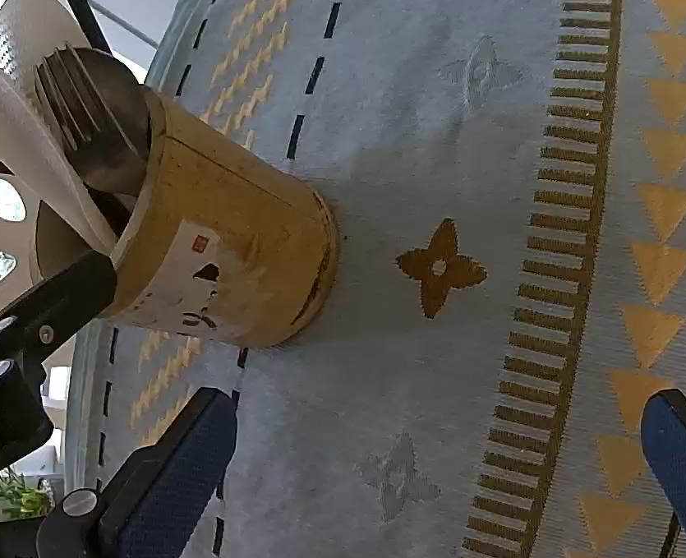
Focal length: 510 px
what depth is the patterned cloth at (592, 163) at ~20.0 centimeters
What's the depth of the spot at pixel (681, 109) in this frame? ~18.1 centimeters
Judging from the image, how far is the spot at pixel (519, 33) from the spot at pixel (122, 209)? ~20.6 centimeters
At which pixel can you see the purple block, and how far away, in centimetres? no purple block visible
